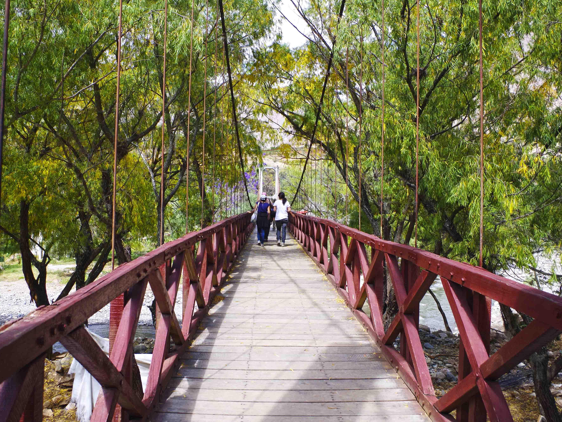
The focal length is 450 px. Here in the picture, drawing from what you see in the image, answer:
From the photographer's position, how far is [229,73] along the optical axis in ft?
26.6

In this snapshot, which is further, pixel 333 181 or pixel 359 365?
pixel 333 181

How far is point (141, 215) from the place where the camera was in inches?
356

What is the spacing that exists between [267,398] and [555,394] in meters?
7.28

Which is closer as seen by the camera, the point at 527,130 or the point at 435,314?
the point at 527,130

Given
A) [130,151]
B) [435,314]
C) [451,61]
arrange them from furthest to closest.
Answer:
[435,314], [130,151], [451,61]

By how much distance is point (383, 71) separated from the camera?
4.29 meters

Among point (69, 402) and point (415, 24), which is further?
point (415, 24)

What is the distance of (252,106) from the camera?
11.7 m

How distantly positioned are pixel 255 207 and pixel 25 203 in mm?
12341

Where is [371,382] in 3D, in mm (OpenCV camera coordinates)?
(495, 941, 2505)

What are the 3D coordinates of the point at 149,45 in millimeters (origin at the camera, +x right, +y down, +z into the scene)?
(-2250, -2816, 7728)

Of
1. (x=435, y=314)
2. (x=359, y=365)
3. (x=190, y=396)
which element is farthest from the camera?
(x=435, y=314)

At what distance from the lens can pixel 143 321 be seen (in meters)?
13.8

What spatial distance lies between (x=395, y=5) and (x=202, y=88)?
5012 millimetres

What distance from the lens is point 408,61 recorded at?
6.82 metres

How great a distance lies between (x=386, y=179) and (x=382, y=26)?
296cm

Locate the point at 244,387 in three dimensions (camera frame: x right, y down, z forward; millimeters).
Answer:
(-196, 938, 2419)

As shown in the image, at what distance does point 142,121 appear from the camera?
944cm

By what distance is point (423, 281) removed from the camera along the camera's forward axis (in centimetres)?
221

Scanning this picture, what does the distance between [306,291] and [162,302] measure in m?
2.62

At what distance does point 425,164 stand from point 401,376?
4176 millimetres

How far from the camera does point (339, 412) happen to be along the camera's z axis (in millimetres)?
2152
